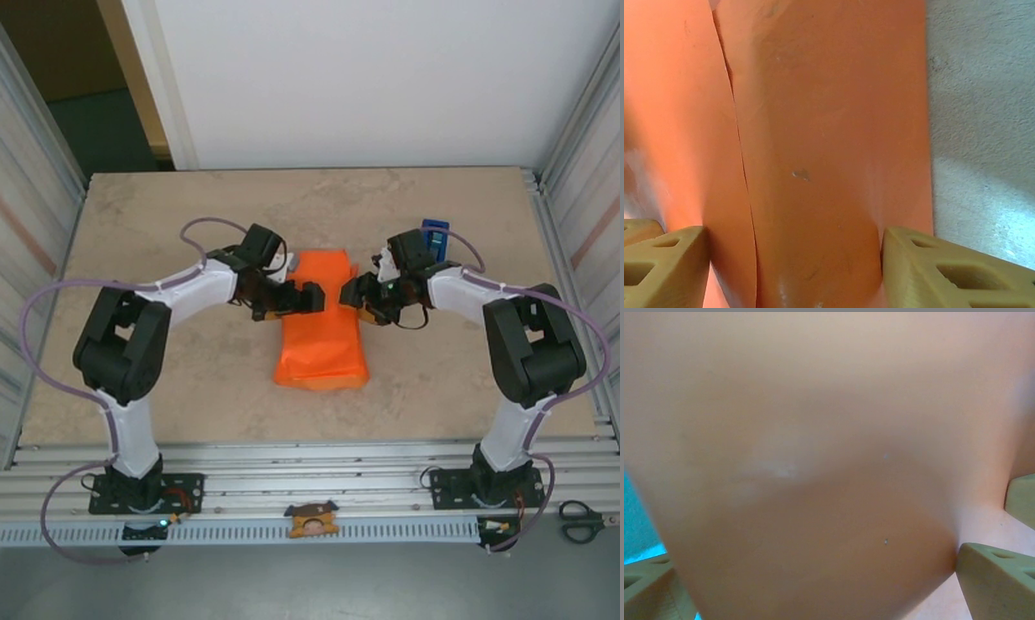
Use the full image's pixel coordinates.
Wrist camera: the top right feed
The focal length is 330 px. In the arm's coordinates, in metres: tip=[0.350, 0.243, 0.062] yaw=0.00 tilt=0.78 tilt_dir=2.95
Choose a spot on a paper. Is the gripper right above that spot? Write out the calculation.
Paper: pixel (814, 133)
Going straight down, the gripper lands at: (797, 242)
Error right in the picture: about 0.007 m
Error up in the picture: about 0.036 m
Picture right, in the arm's axes = (cos(yaw), sin(yaw)) = (cos(0.00), sin(0.00)) = (1.000, 0.000)
Picture up, in the arm's axes = (-sin(yaw), cos(yaw)) = (0.000, 1.000)
Move = error right * picture right + error up * picture up = 0.007 * (1.000, 0.000) + 0.036 * (0.000, 1.000) = (0.007, 0.036) m
Target = tip + move = (0.350, 0.243) + (0.007, 0.036) = (0.357, 0.279) m
Length of the move = sqrt(0.007^2 + 0.036^2) = 0.037 m
Lined up (within 0.02 m)? 0.037 >= 0.02, so no
